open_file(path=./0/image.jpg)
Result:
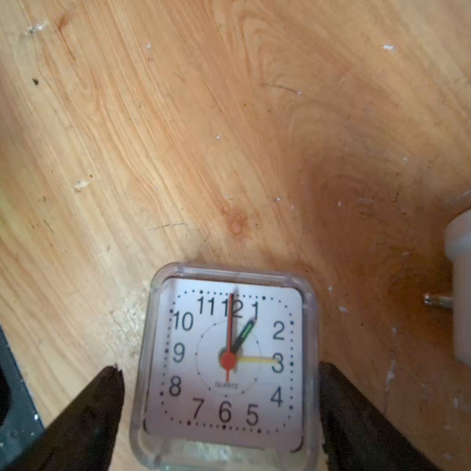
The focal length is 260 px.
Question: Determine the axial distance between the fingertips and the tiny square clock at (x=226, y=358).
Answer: ~0.005 m

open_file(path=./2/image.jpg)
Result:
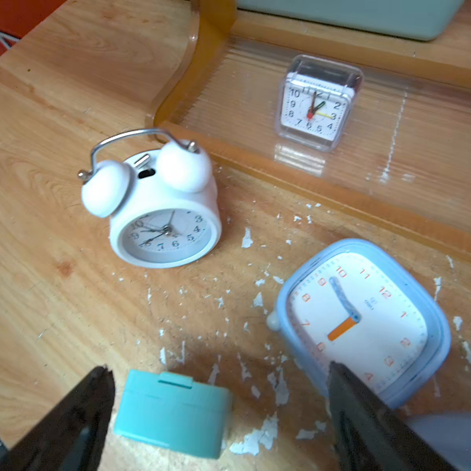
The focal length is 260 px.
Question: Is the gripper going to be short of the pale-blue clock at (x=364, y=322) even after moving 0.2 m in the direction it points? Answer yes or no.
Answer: no

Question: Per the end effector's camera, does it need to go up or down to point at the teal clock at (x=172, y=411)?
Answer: down

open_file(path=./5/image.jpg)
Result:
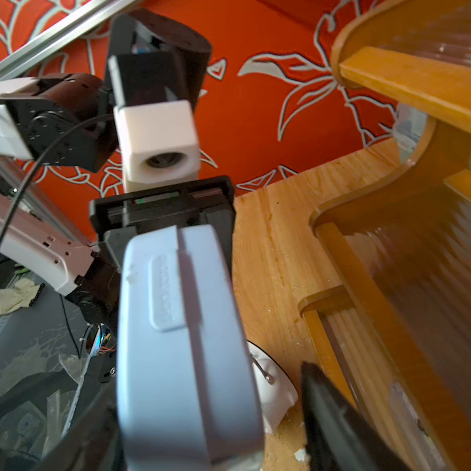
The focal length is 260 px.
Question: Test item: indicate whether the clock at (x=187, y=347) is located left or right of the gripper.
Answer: left

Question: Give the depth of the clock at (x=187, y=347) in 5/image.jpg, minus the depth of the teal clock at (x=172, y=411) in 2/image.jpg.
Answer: -0.060 m

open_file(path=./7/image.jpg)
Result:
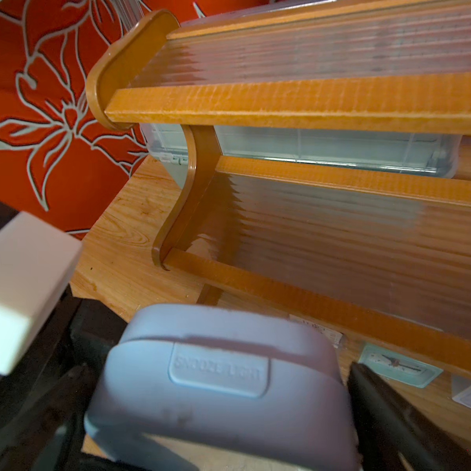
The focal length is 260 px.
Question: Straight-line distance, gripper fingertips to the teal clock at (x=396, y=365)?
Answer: ~0.248 m

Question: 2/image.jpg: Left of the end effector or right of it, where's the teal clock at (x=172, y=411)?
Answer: left

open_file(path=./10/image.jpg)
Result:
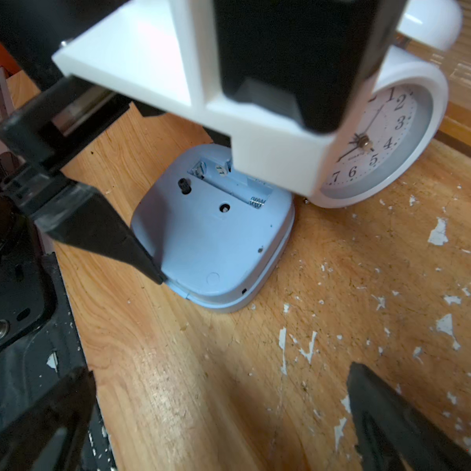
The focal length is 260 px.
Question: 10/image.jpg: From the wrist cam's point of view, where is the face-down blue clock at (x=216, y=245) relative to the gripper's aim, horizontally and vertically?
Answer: 0.002 m to the left / 0.018 m up

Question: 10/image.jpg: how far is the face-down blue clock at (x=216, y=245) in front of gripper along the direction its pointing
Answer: ~0.060 m

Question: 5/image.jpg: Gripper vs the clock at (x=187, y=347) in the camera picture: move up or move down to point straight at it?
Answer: up

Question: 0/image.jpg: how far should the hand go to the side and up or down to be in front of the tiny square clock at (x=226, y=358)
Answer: 0.002 m to the right / 0.004 m up

